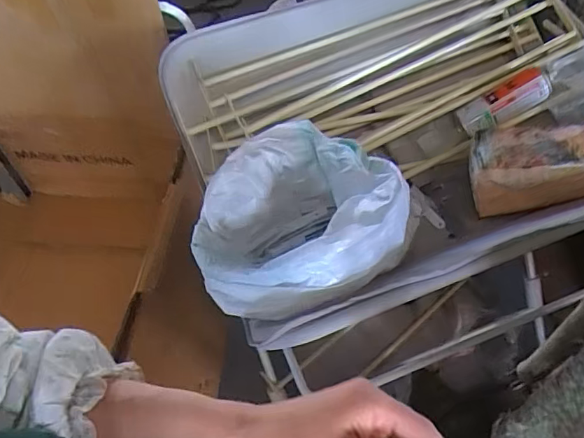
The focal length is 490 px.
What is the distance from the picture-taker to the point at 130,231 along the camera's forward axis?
1559 mm

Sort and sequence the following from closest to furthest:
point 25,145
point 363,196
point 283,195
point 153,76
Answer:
1. point 363,196
2. point 283,195
3. point 153,76
4. point 25,145

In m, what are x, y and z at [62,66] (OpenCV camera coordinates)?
(-0.540, -0.359, 1.169)

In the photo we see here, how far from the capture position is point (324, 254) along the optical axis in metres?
0.574

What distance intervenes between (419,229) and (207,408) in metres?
0.584

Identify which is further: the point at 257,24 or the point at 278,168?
the point at 257,24

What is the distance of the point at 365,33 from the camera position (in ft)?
3.264

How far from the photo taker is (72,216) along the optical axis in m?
1.618

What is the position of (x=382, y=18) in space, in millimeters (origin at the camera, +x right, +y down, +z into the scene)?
(186, -412, 1010)

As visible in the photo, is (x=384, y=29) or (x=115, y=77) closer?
(x=384, y=29)

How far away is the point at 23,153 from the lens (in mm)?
1534

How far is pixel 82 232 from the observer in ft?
5.213

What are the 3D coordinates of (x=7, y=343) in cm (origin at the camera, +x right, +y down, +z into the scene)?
(-19.9, 8.7, 34.8)

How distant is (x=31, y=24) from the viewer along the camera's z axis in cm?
107.7

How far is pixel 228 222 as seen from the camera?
27.92 inches

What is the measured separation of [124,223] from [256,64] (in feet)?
2.762

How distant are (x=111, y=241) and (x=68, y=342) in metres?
1.281

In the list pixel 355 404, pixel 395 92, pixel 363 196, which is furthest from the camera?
pixel 395 92

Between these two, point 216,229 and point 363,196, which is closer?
point 363,196

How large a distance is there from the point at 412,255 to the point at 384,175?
0.681 ft

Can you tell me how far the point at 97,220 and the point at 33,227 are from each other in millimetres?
218

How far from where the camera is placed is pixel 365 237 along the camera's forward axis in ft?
1.877

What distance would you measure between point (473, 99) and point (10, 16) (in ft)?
3.212
